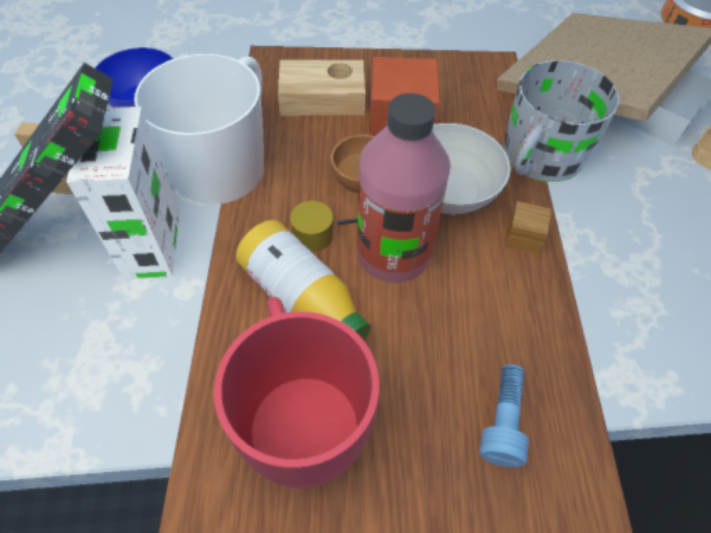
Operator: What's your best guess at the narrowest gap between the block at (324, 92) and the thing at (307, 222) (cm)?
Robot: Approximately 13.6 cm
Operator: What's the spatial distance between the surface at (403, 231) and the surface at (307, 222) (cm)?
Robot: Approximately 9.5 cm
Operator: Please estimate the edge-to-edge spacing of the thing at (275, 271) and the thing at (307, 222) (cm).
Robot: Approximately 0.6 cm
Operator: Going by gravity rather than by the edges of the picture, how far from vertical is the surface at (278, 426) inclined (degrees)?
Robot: Approximately 90 deg
